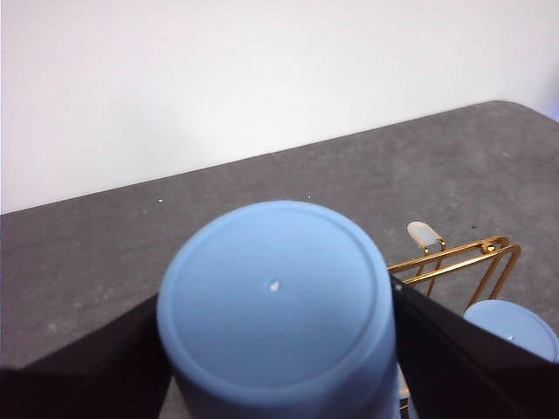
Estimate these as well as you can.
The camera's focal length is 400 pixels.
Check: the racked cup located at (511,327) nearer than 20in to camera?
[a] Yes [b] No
[a] Yes
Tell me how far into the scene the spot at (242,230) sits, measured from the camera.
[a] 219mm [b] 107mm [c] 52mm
[b] 107mm
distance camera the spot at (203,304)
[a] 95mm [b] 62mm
[a] 95mm
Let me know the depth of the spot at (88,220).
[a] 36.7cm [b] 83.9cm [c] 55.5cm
[c] 55.5cm
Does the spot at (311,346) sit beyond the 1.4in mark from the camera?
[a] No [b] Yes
[b] Yes
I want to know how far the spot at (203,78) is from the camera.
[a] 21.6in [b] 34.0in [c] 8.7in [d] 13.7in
[a] 21.6in
